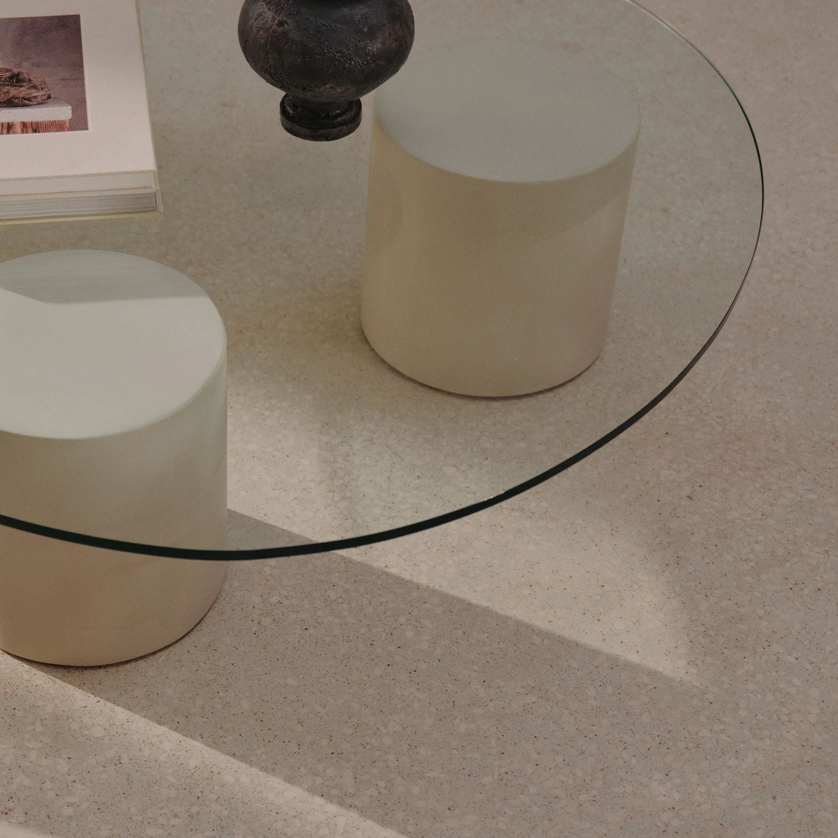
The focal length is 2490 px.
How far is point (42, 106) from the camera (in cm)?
248.2
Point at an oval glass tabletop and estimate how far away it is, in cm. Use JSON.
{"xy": [210, 175], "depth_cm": 255.2}
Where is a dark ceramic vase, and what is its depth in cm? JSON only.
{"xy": [326, 31], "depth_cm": 239.4}
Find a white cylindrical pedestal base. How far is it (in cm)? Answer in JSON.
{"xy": [80, 451], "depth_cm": 227.4}
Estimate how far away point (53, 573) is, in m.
2.539
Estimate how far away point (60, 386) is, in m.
2.322
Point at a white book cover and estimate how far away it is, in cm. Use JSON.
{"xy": [12, 103], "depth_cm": 247.6}
